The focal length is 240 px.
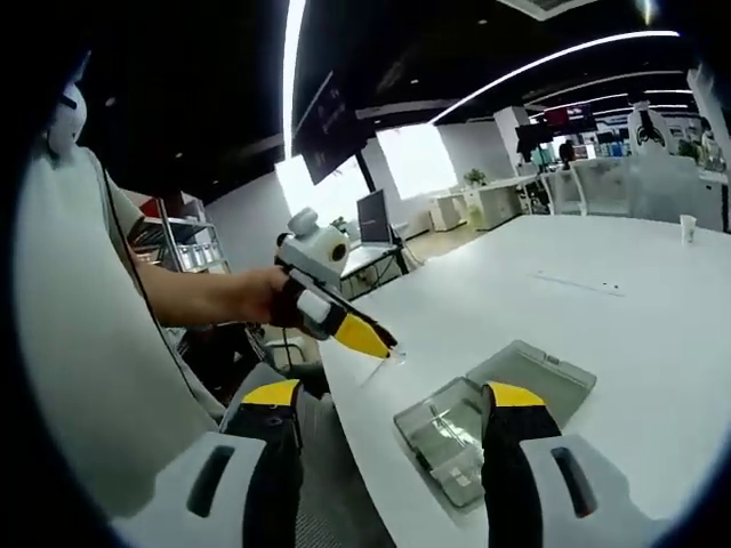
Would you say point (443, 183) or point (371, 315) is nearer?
point (371, 315)

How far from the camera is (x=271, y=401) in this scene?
0.083m

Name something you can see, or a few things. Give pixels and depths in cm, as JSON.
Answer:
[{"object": "fixture", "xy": [449, 432], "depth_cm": 27.4}]

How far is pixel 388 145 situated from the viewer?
14.240ft

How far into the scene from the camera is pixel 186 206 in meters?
2.018

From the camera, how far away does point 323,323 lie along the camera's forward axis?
0.698 feet

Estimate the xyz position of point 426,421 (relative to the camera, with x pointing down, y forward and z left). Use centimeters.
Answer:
(20.8, 30.1, -6.1)

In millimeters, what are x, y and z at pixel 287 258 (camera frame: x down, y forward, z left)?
(-23, 268, 114)

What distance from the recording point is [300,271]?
259 millimetres

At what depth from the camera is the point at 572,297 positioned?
15.98 inches

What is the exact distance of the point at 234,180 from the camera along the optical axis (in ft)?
11.319

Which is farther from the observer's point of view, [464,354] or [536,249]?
[536,249]

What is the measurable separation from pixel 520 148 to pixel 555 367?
13.941 ft

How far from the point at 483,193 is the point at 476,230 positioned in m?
0.660

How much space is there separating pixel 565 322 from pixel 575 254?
0.344 meters

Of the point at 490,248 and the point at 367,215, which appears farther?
the point at 367,215

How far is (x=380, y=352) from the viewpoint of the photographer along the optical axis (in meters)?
0.200

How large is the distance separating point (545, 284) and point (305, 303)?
551 millimetres
